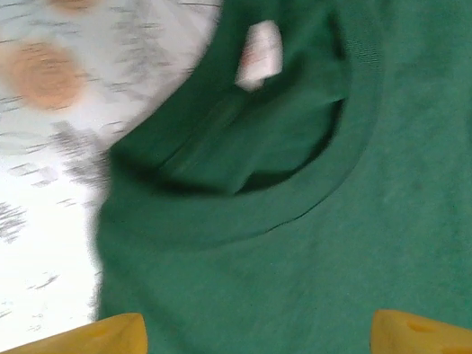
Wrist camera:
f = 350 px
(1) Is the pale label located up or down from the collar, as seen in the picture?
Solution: up
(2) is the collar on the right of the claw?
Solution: yes
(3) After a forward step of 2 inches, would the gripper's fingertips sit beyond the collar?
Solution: no
